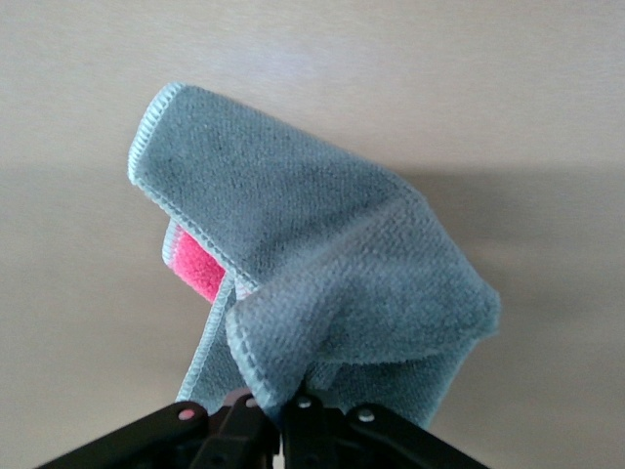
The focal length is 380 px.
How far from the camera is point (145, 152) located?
0.468 ft

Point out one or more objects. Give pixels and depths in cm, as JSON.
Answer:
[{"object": "cloth", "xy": [321, 275], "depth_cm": 12.7}]

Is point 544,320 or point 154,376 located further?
point 154,376

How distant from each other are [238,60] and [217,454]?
0.429ft

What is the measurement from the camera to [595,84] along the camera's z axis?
0.13 metres

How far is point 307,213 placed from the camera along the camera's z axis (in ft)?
0.46

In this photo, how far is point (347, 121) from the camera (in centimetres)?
14.6

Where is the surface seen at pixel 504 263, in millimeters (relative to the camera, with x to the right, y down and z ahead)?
(78, 11, 155)

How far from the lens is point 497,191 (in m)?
0.15

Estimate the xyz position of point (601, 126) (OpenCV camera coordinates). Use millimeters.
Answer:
(105, -40, 138)

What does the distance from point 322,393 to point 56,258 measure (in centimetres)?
13.7

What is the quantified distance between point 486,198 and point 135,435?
0.469 feet

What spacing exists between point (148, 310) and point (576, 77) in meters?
0.20

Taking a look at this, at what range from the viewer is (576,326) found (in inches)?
6.29

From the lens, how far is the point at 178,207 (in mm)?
141

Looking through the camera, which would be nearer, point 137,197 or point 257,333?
point 257,333

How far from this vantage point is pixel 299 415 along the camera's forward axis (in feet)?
0.36

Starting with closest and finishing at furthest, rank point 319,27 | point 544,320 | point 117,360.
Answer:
point 319,27
point 544,320
point 117,360
